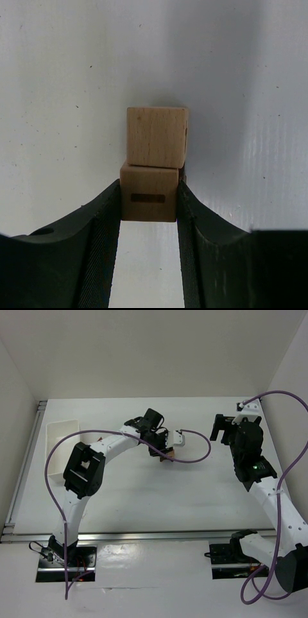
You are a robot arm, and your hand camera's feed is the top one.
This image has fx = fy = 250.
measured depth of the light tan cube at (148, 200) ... 134 millimetres.
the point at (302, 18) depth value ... 154 millimetres.
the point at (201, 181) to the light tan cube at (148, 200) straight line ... 65 millimetres.
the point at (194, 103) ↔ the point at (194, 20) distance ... 54 millimetres.
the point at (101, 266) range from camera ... 96 millimetres.
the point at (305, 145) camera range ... 167 millimetres.
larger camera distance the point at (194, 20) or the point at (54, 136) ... The point at (54, 136).
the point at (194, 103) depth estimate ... 177 millimetres.
